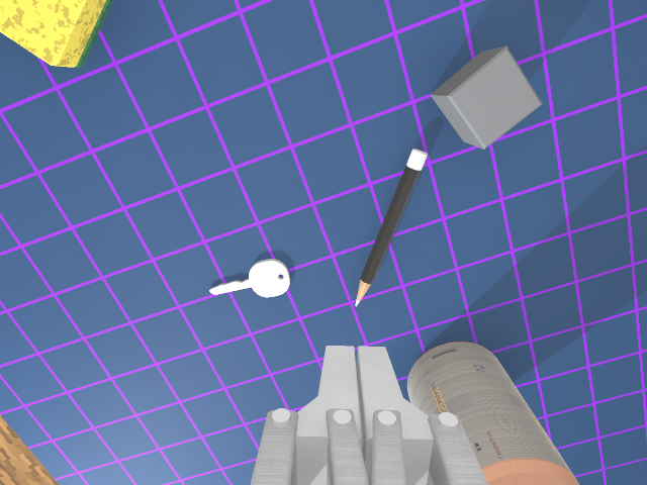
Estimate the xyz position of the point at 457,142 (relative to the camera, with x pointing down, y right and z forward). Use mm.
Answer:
(-62, 84, 252)

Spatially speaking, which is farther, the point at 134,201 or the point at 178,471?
the point at 178,471

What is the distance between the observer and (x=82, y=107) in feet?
0.794

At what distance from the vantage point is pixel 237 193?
26.2 centimetres

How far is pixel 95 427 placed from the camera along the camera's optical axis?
0.332m

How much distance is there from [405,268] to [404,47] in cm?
14.0

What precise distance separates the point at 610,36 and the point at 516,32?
0.055m

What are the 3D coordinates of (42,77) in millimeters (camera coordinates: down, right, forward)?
(-97, -164, 236)

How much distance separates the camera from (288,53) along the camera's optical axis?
233mm

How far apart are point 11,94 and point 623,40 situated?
0.359 meters

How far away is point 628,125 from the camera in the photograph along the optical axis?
250 millimetres

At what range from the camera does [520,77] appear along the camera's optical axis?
8.07 inches

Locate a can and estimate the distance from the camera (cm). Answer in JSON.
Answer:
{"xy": [487, 414], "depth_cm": 23.5}

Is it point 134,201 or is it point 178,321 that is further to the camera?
point 178,321

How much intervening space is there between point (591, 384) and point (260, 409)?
267 mm

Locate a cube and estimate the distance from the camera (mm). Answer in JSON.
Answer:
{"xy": [486, 97], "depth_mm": 208}

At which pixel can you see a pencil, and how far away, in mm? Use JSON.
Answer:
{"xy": [391, 220], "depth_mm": 260}

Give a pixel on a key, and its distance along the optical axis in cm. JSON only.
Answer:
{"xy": [261, 280], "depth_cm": 28.1}

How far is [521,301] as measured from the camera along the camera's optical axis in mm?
294

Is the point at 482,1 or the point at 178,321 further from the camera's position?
the point at 178,321

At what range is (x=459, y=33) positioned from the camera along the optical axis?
23.0cm
